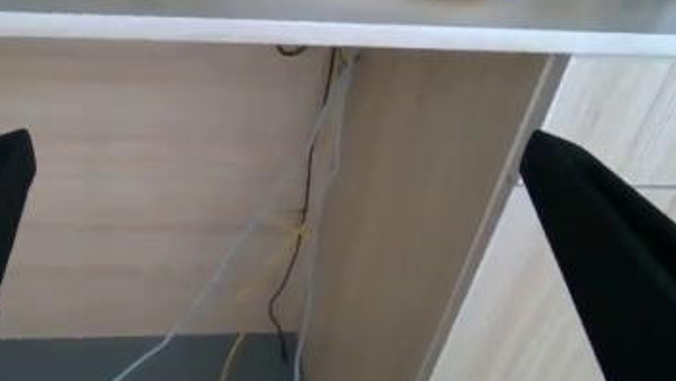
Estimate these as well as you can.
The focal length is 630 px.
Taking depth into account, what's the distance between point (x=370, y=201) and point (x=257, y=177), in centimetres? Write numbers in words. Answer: twenty-eight centimetres
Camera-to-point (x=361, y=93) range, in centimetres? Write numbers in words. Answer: ninety-nine centimetres
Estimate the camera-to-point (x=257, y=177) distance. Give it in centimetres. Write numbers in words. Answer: one hundred sixteen centimetres
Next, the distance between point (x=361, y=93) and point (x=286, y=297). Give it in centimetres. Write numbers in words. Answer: fifty-four centimetres
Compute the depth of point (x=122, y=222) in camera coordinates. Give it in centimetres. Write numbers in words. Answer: one hundred sixteen centimetres
